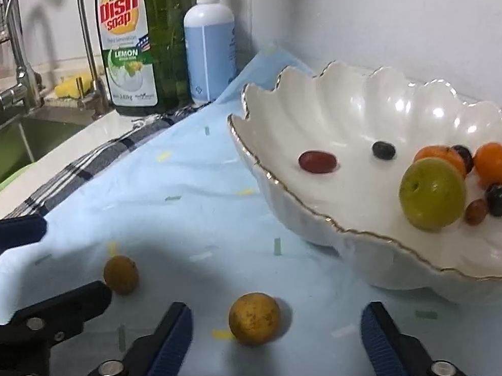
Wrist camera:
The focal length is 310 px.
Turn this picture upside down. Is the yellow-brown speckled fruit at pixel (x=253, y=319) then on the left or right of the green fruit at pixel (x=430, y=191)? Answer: right
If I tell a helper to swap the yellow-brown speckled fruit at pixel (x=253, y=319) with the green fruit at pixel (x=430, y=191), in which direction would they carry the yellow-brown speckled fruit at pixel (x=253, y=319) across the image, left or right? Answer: right
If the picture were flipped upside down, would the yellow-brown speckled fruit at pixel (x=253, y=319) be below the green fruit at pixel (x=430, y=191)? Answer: no
